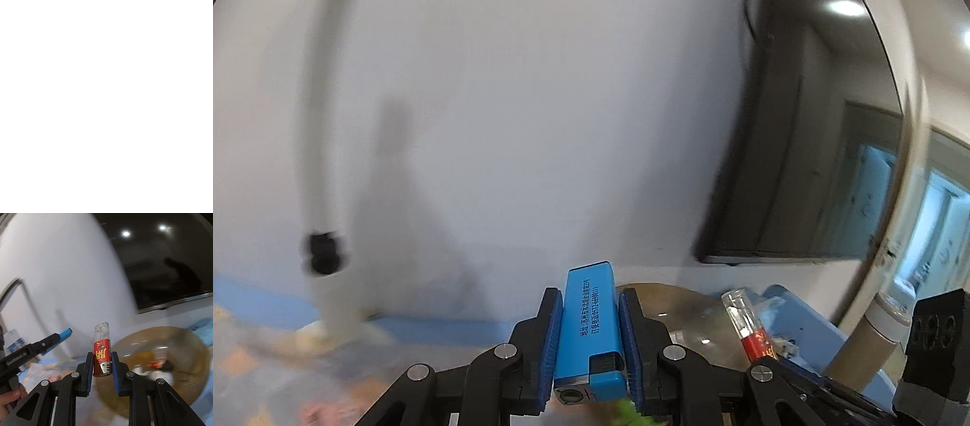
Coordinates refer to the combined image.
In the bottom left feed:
the red lighter seen at (101, 353) or the dark wall-mounted screen seen at (173, 267) nearer to camera
Answer:
The red lighter
9 millimetres: is the red lighter seen at (101, 353) wider than that? Return a boolean.
Answer:
True
